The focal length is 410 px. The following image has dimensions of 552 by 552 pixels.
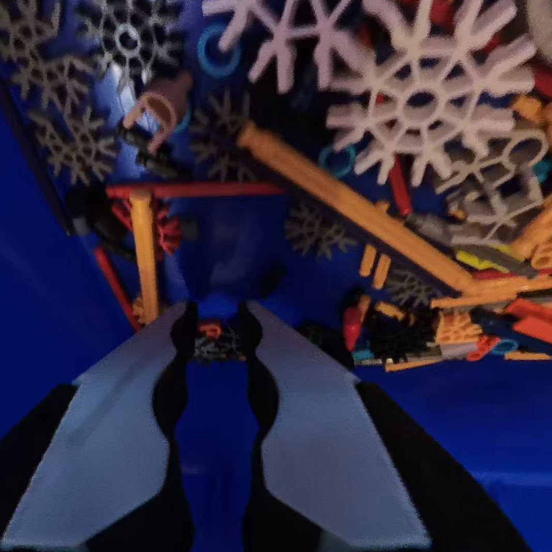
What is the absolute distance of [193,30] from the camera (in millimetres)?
96

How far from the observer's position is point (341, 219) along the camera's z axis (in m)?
0.119

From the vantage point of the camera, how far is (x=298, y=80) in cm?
9.6

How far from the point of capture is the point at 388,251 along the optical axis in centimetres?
12.7

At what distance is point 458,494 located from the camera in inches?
2.73

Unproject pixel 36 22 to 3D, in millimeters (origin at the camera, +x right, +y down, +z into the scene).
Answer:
(-50, -51, 90)

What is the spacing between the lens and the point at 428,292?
14.5 cm

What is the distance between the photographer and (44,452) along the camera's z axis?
6.8 cm

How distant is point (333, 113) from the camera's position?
0.328 feet

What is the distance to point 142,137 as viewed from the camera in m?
0.108

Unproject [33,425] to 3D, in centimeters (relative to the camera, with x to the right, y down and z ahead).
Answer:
(-4.9, 3.0, 7.4)

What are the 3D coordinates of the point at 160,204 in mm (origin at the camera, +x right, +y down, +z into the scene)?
(-35, -19, 123)
